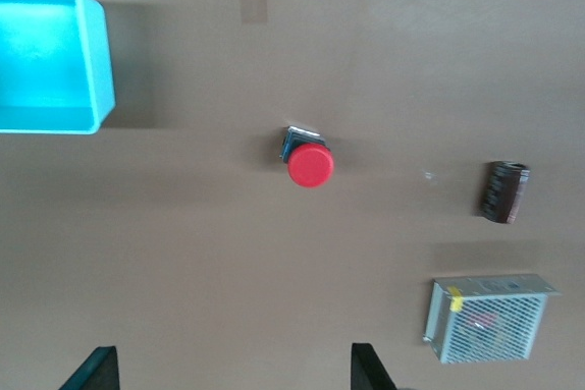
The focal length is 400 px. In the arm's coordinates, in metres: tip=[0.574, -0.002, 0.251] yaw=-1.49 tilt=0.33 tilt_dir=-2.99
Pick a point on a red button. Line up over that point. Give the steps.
Red button: pixel (312, 160)
Going straight down, the gripper lands at: (244, 162)
Offset right in the picture ≈ 0.059 m
Offset up in the picture ≈ 0.022 m
Picture right, in the arm's axes = (cos(yaw), sin(yaw)) = (cos(-1.49), sin(-1.49)) = (0.081, -0.997)
Picture up, in the arm's axes = (-sin(yaw), cos(yaw)) = (0.997, 0.081)
Move = offset right * picture right + offset up * picture up = 0.059 * (0.081, -0.997) + 0.022 * (0.997, 0.081) = (0.027, -0.057) m
Target = tip + move = (0.574, -0.002) + (0.027, -0.057) = (0.601, -0.059) m
Length of the move = sqrt(0.027^2 + (-0.057)^2) = 0.063 m
Lined up to begin with (within 0.02 m)? 0.063 >= 0.02, so no
